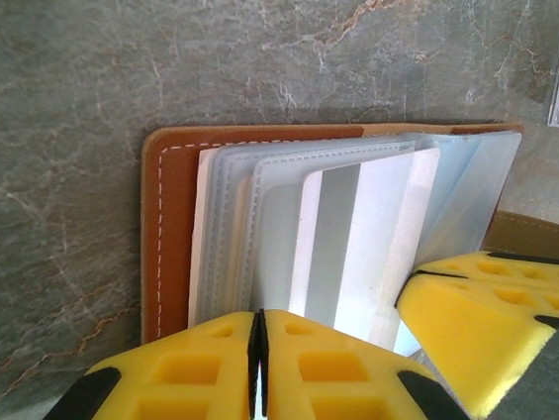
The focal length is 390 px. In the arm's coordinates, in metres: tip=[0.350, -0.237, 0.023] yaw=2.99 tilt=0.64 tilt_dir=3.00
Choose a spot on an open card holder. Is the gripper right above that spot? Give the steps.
Open card holder: at (172, 232)
Where the gripper would land: (230, 300)
Offset right in the picture ≈ -0.015 m
Offset up in the picture ≈ 0.029 m
Picture right, in the arm's axes = (cos(yaw), sin(yaw)) = (cos(2.99), sin(2.99)) = (-0.989, 0.151)
Picture up, in the arm's axes = (-sin(yaw), cos(yaw)) = (-0.151, -0.989)
Move = offset right × picture right + offset up × picture up = -0.015 × (-0.989, 0.151) + 0.029 × (-0.151, -0.989) = (0.010, -0.031) m
Goal = tip + move = (0.350, -0.237) + (0.010, -0.031) = (0.360, -0.268) m
Distance to move = √(0.010² + (-0.031)²) = 0.033 m
Lined up (within 0.02 m)? 0.033 ≥ 0.02, so no
